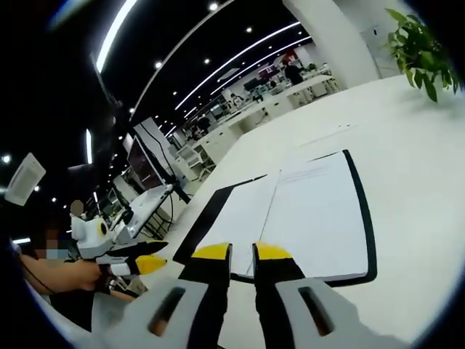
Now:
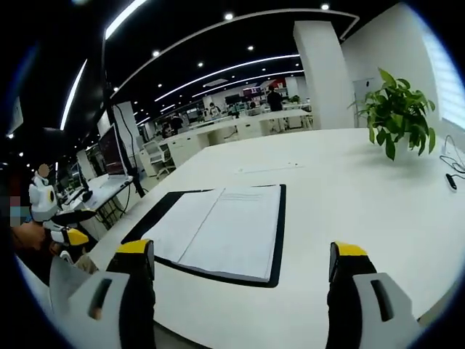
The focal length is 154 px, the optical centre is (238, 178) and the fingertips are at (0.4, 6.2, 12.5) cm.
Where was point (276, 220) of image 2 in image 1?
[355, 193]
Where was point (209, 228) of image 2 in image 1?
[278, 220]
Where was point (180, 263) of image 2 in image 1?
[250, 275]
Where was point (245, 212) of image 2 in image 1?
[315, 191]
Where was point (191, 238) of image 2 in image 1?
[259, 234]
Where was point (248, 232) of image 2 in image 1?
[329, 215]
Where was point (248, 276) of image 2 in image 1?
[343, 275]
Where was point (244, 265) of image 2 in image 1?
[336, 260]
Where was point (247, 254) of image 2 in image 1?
[337, 241]
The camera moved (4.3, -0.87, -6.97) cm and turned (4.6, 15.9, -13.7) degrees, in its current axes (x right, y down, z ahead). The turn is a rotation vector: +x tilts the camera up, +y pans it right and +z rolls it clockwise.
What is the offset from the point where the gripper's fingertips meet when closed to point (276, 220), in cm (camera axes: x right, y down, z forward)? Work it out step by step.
Same point in image 1: (355, 193)
Lens distortion: too large to triangulate
Estimated depth ≈ 32.4 cm
Right of the camera ≈ 8.4 cm
Down from the camera ≈ 9.4 cm
From the fingertips = (right, down, depth) - fingertips = (8.4, 9.4, 32.4) - (0.4, 6.2, 12.5) = (8.0, 3.2, 19.9) cm
Between the fingers? no
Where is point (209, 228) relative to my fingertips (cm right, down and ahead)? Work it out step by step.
Same point in image 1: (278, 220)
Lens distortion: too large to triangulate
Estimated depth ≈ 35.1 cm
Right of the camera ≈ -6.9 cm
Down from the camera ≈ 12.1 cm
From the fingertips = (right, down, depth) - fingertips = (-6.9, 12.1, 35.1) - (0.4, 6.2, 12.5) = (-7.3, 5.9, 22.6) cm
Between the fingers? no
